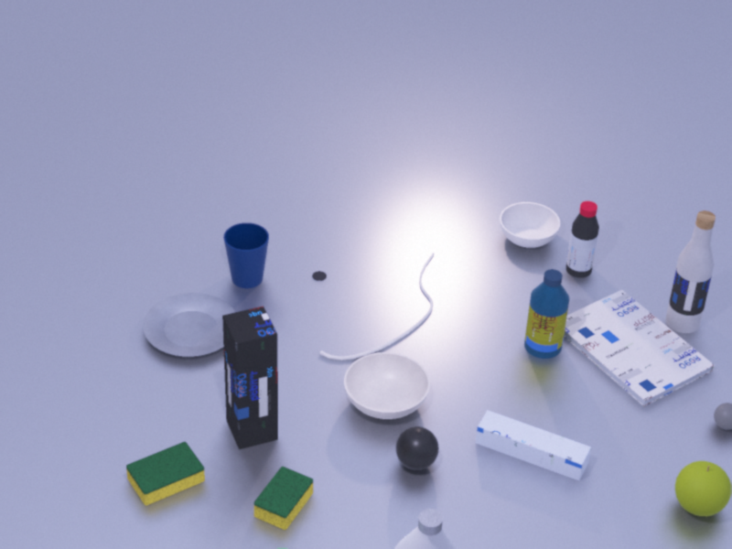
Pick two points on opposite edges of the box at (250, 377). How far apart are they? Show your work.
Physical size ~ 8.3 cm
Edge pixels: (225, 378), (277, 376)
Apparent size = sqrt((277 - 225)**2 + (378 - 376)**2) = 52 px
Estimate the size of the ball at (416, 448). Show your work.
Physical size ~ 6.5 cm
Edge pixels: (402, 463), (432, 433)
Apparent size = sqrt((432 - 402)**2 + (463 - 433)**2) = 42 px
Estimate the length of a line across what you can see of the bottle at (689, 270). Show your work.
Physical size ~ 5.8 cm
Edge pixels: (676, 267), (711, 275)
Apparent size = sqrt((711 - 676)**2 + (275 - 267)**2) = 36 px
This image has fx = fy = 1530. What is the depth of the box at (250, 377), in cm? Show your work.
Distance from the camera = focal length * physical size / apparent size = 1530 * 8.3 / 52 = 244.2 cm
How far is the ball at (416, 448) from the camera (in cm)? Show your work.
Distance from the camera = focal length * physical size / apparent size = 1530 * 6.5 / 42 = 236.8 cm
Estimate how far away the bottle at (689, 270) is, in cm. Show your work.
Distance from the camera = focal length * physical size / apparent size = 1530 * 5.8 / 36 = 246.5 cm
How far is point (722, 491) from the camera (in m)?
2.265
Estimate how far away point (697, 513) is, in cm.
228.2
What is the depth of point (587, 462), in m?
2.378
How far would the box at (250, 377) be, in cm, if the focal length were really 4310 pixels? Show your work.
Distance from the camera = focal length * physical size / apparent size = 4310 * 8.3 / 52 = 687.9 cm
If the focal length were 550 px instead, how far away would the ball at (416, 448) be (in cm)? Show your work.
Distance from the camera = focal length * physical size / apparent size = 550 * 6.5 / 42 = 85.1 cm
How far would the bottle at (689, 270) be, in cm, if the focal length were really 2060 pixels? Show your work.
Distance from the camera = focal length * physical size / apparent size = 2060 * 5.8 / 36 = 331.9 cm
